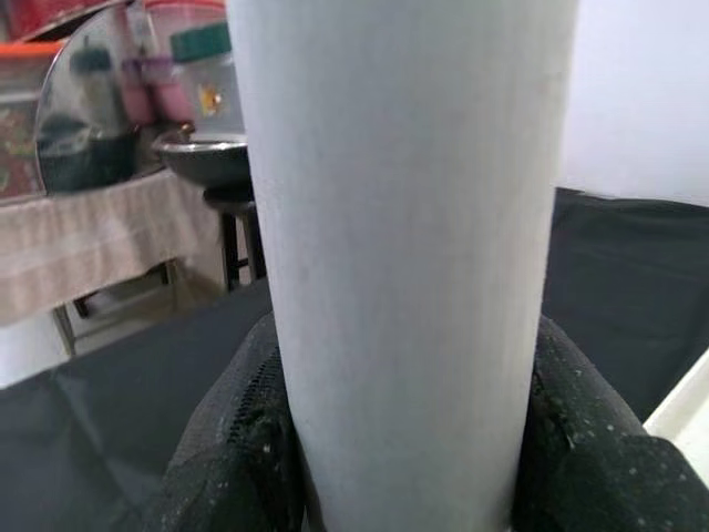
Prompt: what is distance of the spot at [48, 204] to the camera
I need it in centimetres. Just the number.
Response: 72.1

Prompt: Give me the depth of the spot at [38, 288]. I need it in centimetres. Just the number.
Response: 72.4

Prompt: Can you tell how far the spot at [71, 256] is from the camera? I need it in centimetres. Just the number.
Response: 75.6

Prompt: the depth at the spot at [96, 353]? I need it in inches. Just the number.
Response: 15.2

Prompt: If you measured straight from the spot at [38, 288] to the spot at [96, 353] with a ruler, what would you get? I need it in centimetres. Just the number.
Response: 44.3

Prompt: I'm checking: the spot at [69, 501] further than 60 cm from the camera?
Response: no

